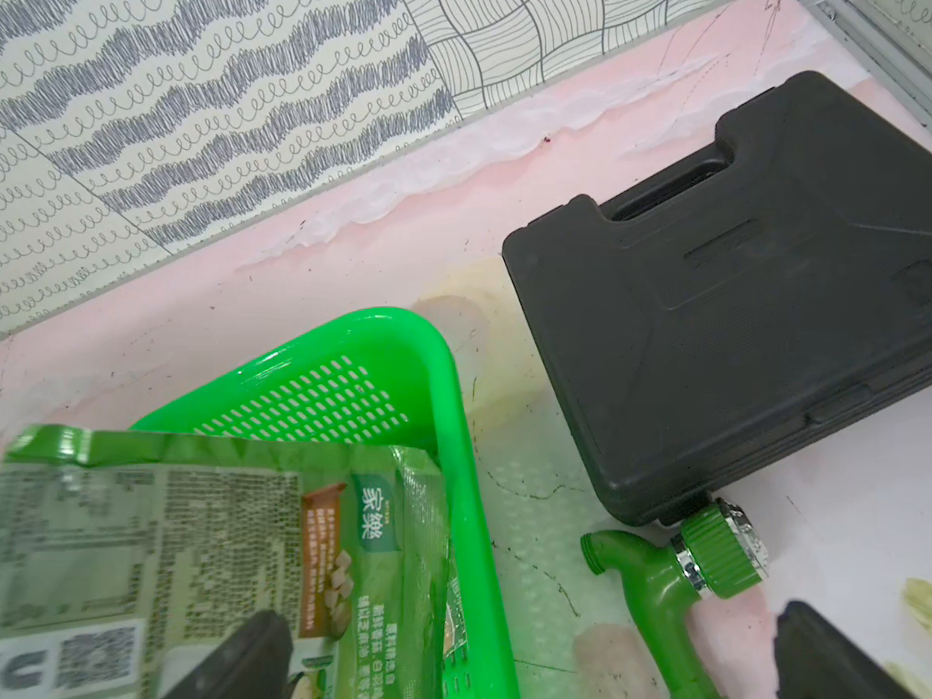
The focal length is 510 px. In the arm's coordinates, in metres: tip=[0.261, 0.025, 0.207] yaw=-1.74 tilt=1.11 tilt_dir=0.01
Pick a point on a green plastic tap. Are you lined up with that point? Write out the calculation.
Green plastic tap: pixel (712, 557)
Where the gripper would land if lowered straight down: (662, 695)
Error right in the image: about 0.034 m
Error up in the image: about 0.047 m
Image right, in the arm's axes = (cos(yaw), sin(yaw)) = (cos(-1.74), sin(-1.74)) = (-0.168, -0.986)
Image up, in the arm's axes = (-sin(yaw), cos(yaw)) = (0.986, -0.168)
Move = error right * image right + error up * image up = 0.034 * (-0.168, -0.986) + 0.047 * (0.986, -0.168) = (0.041, -0.041) m
New position = tip + move = (0.261, 0.025) + (0.041, -0.041) = (0.302, -0.016) m
Length of the move = sqrt(0.041^2 + (-0.041)^2) = 0.058 m
Lined up (within 0.02 m)? 0.058 >= 0.02, so no
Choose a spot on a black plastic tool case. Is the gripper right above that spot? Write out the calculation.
Black plastic tool case: pixel (804, 274)
Where the gripper would land if lowered straight down: (662, 695)
Error right in the image: about 0.101 m
Error up in the image: about 0.162 m
Image right, in the arm's axes = (cos(yaw), sin(yaw)) = (cos(-1.74), sin(-1.74)) = (-0.168, -0.986)
Image up, in the arm's axes = (-sin(yaw), cos(yaw)) = (0.986, -0.168)
Move = error right * image right + error up * image up = 0.101 * (-0.168, -0.986) + 0.162 * (0.986, -0.168) = (0.143, -0.127) m
New position = tip + move = (0.261, 0.025) + (0.143, -0.127) = (0.404, -0.102) m
Length of the move = sqrt(0.143^2 + (-0.127)^2) = 0.191 m
Lined up (within 0.02 m)? 0.191 >= 0.02, so no
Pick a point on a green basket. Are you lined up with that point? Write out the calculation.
Green basket: pixel (360, 382)
Where the gripper would land if lowered straight down: (662, 695)
Error right in the image: about -0.159 m
Error up in the image: about 0.154 m
Image right, in the arm's axes = (cos(yaw), sin(yaw)) = (cos(-1.74), sin(-1.74)) = (-0.168, -0.986)
Image up, in the arm's axes = (-sin(yaw), cos(yaw)) = (0.986, -0.168)
Move = error right * image right + error up * image up = -0.159 * (-0.168, -0.986) + 0.154 * (0.986, -0.168) = (0.179, 0.131) m
New position = tip + move = (0.261, 0.025) + (0.179, 0.131) = (0.440, 0.156) m
Length of the move = sqrt(0.179^2 + 0.131^2) = 0.222 m
Lined up (within 0.02 m)? 0.222 >= 0.02, so no
